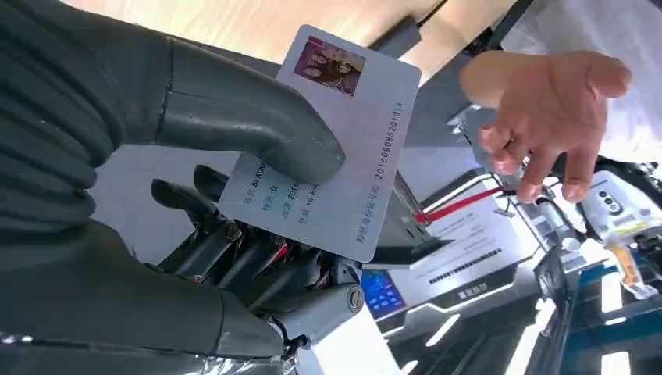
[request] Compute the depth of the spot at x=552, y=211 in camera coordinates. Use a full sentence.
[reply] In this image, the depth of the spot at x=552, y=211 is roughly 186.7 centimeters.
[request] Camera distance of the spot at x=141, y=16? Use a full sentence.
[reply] The estimated depth of the spot at x=141, y=16 from the camera is 25.7 centimeters.
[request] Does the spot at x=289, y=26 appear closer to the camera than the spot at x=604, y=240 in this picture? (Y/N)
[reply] Y
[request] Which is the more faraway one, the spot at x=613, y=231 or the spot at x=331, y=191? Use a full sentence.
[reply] Of the two, the spot at x=613, y=231 and the spot at x=331, y=191, the farther is the spot at x=613, y=231.
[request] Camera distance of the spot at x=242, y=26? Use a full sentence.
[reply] Looking through the camera, the spot at x=242, y=26 is about 31.5 centimeters away.
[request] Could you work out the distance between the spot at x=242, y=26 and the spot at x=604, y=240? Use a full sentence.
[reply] A string stretched from the spot at x=242, y=26 to the spot at x=604, y=240 would measure 184.6 centimeters.
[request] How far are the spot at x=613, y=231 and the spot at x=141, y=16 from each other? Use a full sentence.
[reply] A straight line from the spot at x=613, y=231 to the spot at x=141, y=16 would be 189.3 centimeters long.
